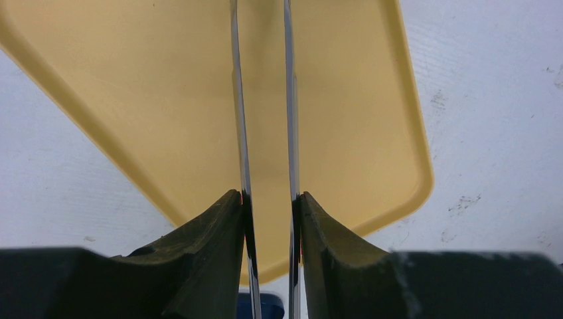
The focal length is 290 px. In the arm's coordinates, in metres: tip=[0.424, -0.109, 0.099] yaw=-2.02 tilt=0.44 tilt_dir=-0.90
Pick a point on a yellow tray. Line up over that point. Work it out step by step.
Yellow tray: at (127, 60)
Going straight down, the gripper lands at: (252, 132)
Offset right in the picture ≈ -0.079 m
Offset up in the picture ≈ 0.057 m
Picture right, in the arm's axes = (cos(yaw), sin(yaw)) = (cos(-2.02), sin(-2.02)) = (-0.434, -0.901)
Picture up, in the arm's axes = (-sin(yaw), cos(yaw)) = (0.901, -0.434)
Move = offset right × picture right + offset up × picture up = -0.079 × (-0.434, -0.901) + 0.057 × (0.901, -0.434) = (0.086, 0.046) m
Goal = tip + move = (0.424, -0.109) + (0.086, 0.046) = (0.510, -0.063) m
Distance to move = √(0.086² + 0.046²) = 0.098 m
Lined up to begin with (within 0.02 m)? 0.098 ≥ 0.02, so no
